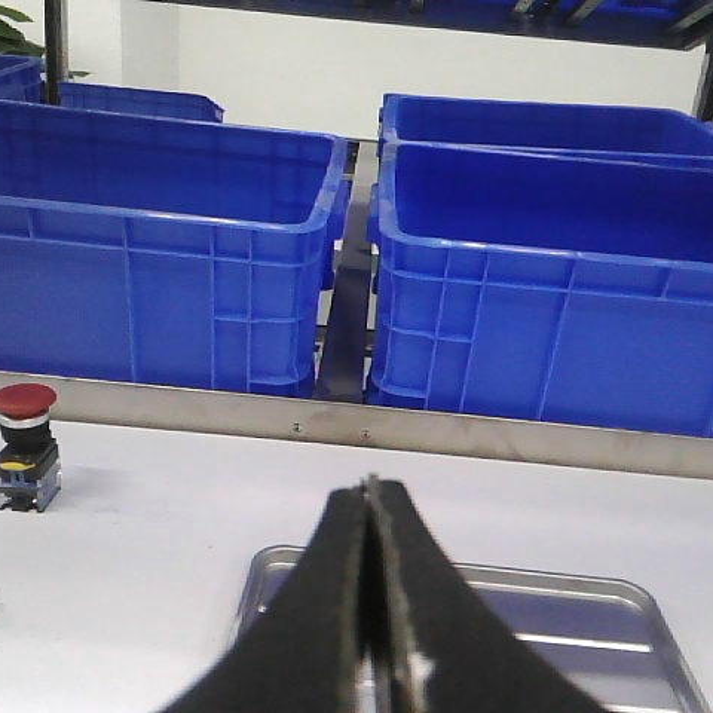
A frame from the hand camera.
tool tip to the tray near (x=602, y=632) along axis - 0.226 m
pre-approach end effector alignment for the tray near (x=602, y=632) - Right 0.131 m / down 0.222 m
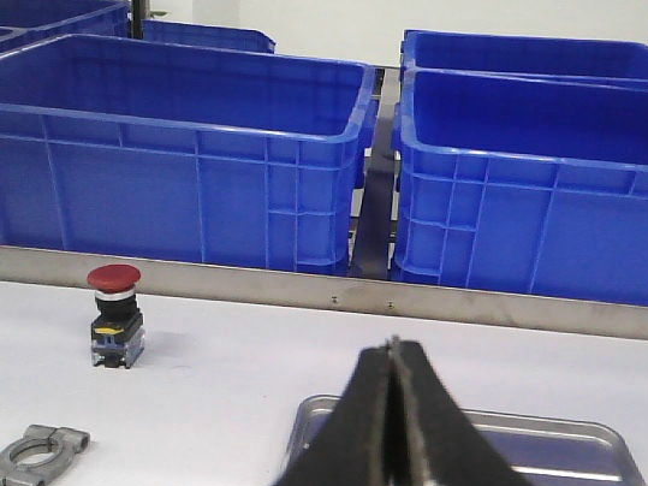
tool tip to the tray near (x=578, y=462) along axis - 0.228 m
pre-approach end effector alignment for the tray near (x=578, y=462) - Right 0.130 m / down 0.223 m
